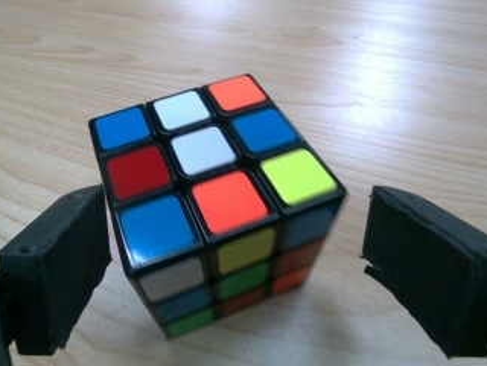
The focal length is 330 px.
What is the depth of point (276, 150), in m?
0.079
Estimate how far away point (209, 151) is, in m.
0.079
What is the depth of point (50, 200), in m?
0.155
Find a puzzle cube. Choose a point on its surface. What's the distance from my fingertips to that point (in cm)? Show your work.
Where the fingertips would meet: pixel (235, 202), depth ≈ 11.2 cm
Puzzle cube: pixel (215, 199), depth ≈ 7.2 cm
Ahead = object depth − fingertip depth = 7.2 − 11.2 = -4.0 cm
Right of the fingertips ≈ -0.7 cm
Down from the fingertips ≈ -0.3 cm
Straight-line distance = √(ahead² + right² + down²) = √((-4.0)² + (-0.7)² + (-0.3)²) = 4.1 cm
